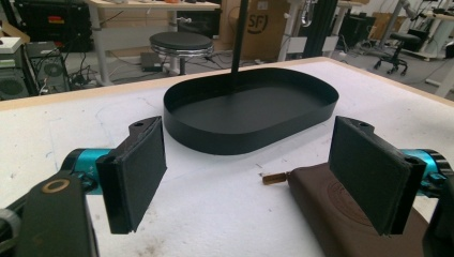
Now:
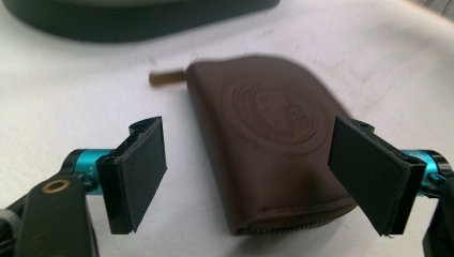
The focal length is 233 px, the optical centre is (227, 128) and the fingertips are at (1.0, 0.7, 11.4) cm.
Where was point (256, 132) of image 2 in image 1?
[351, 219]
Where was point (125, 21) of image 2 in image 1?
[242, 141]
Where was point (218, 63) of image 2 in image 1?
[311, 170]
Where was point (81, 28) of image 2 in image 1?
[216, 146]
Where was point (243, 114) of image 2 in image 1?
[337, 204]
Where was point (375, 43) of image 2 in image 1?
[419, 143]
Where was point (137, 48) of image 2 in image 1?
[247, 157]
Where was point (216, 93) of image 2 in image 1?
[316, 189]
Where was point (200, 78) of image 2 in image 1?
[301, 179]
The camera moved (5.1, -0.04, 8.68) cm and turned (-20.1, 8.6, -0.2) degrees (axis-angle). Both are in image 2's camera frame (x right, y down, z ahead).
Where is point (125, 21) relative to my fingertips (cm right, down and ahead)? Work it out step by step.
Match in image 1: (242, 141)
Lens distortion: small
Without the rotation = (242, 141) rotated by (20.1, -8.6, 0.2) degrees = (207, 57)
Shift in x = 207 − 125 = 82 px
Pixels from centre = 207 − 227 = -20 px
Depth = (focal length × move right − pixels from centre × move ahead) / shift = (233 × 5.1 − (-20) × 8.68) / 82 = (1188.3 − (-173.6)) / 82 = 1361.9 / 82 = 16.6 cm
Right of the camera = (x − centre x) × depth / focal length = (125 − 227) × 16.6 / 233 = -7.3 cm
Down from the camera = (y − centre y) × depth / focal length = (21 − 128) × 16.6 / 233 = -7.6 cm
From the fingertips = (right, down, depth) − fingertips = (-7.3, -7.6, 16.6) − (1.0, 0.7, 11.4) = (-8.3, -8.3, 5.2) cm
Would closing now pinch that exact spot? no
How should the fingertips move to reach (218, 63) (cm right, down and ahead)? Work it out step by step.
Match in image 1: (311, 170)
Lens distortion: small
Without the rotation = (311, 170) rotated by (20.1, -8.6, 0.2) degrees = (273, 87)
Shift in x = 273 − 218 = 55 px
Pixels from centre = 273 − 227 = 46 px
Depth = (focal length × move right − pixels from centre × move ahead) / shift = (233 × 5.1 − 46 × 8.68) / 55 = (1188.3 − 399.28) / 55 = 789.02 / 55 = 14.3 cm
Right of the camera = (x − centre x) × depth / focal length = (218 − 227) × 14.3 / 233 = -0.6 cm
Down from the camera = (y − centre y) × depth / focal length = (63 − 128) × 14.3 / 233 = -4.0 cm
From the fingertips = (right, down, depth) − fingertips = (-0.6, -4.0, 14.3) − (1.0, 0.7, 11.4) = (-1.6, -4.7, 2.9) cm
Would closing now pinch that exact spot? no
